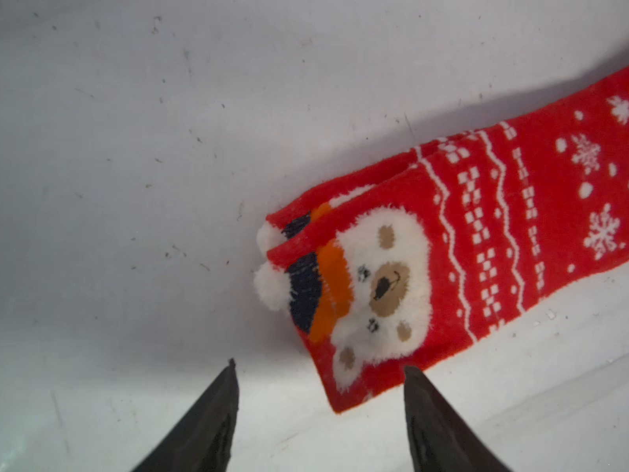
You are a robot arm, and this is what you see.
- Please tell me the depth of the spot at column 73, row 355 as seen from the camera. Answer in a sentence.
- As far as I can tell, the spot at column 73, row 355 is 10.9 cm from the camera.
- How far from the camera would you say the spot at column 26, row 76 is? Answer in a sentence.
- The estimated depth of the spot at column 26, row 76 from the camera is 9.3 cm.
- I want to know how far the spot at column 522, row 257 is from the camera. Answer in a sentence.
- The distance between the camera and the spot at column 522, row 257 comes out to 11.0 cm.
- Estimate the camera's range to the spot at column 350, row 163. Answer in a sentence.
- The spot at column 350, row 163 sits 11.3 cm from the camera.
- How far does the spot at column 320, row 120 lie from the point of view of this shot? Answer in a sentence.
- From where the picture was taken, the spot at column 320, row 120 is about 10.8 cm away.
